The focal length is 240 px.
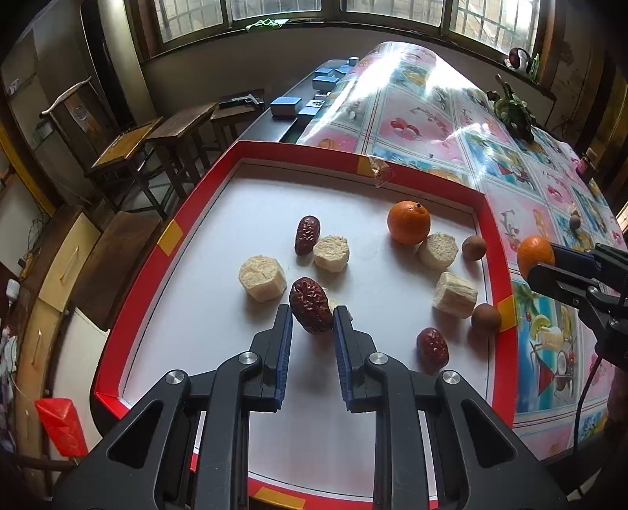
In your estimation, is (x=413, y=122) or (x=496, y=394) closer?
(x=496, y=394)

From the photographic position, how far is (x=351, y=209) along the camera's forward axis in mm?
204

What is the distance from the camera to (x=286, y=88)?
116.6cm

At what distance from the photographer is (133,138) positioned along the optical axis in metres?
0.945

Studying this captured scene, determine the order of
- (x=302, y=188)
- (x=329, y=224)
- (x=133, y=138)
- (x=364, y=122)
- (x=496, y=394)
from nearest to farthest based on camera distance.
1. (x=496, y=394)
2. (x=329, y=224)
3. (x=302, y=188)
4. (x=364, y=122)
5. (x=133, y=138)

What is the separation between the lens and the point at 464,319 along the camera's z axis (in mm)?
148

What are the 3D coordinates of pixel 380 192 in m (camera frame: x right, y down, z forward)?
(0.066, -0.061, 0.218)

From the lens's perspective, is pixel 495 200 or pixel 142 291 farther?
pixel 495 200

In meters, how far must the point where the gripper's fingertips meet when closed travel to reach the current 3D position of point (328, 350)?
0.026

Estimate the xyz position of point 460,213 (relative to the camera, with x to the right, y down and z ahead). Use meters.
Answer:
(0.151, -0.043, 0.207)

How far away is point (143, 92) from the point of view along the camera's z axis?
3.483ft

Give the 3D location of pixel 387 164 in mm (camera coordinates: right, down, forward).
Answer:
(71, -85, 205)

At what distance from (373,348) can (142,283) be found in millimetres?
154

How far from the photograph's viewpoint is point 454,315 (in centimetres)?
14.0

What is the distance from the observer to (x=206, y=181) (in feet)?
0.632

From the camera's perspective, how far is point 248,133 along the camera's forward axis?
296 millimetres

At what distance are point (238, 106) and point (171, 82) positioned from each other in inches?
31.72

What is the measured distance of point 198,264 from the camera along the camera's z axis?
17.4cm

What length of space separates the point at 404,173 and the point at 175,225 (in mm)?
205

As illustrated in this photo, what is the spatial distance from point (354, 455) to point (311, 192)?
0.686ft

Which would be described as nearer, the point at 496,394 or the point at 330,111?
the point at 496,394

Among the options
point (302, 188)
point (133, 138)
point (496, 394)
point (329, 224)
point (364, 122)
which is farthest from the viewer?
point (133, 138)

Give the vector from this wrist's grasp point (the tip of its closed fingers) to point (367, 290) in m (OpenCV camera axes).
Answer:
(0.039, -0.011, 0.031)

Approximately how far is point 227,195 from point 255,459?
216mm

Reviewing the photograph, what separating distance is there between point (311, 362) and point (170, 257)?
0.130 metres

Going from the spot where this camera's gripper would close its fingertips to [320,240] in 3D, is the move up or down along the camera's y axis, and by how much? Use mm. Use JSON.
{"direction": "up", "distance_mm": 47}

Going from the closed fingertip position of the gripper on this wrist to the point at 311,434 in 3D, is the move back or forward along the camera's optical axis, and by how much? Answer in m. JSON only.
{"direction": "back", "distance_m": 0.019}
